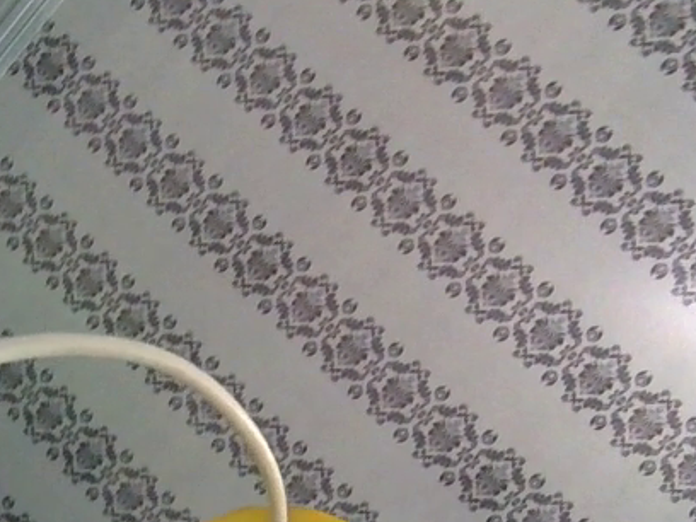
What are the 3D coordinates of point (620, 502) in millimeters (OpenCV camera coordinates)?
(249, 223, 634)

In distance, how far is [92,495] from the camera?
0.657 m

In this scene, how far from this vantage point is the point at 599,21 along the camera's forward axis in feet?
2.076

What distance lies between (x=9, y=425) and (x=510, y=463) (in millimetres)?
508

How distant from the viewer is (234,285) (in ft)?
2.140

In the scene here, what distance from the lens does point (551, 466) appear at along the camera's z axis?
63.7cm

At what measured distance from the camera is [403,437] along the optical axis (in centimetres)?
64.4

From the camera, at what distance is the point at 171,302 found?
0.655 meters

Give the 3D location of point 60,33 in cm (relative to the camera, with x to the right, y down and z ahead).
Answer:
(-29.1, -23.1, 66.1)

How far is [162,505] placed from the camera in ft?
2.143

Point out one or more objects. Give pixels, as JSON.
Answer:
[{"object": "cream-white cable", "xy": [128, 352]}]

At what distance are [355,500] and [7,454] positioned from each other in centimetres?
36.7

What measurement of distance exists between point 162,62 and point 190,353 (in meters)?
0.290

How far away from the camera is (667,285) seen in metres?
0.631

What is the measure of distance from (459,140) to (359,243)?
0.131 m
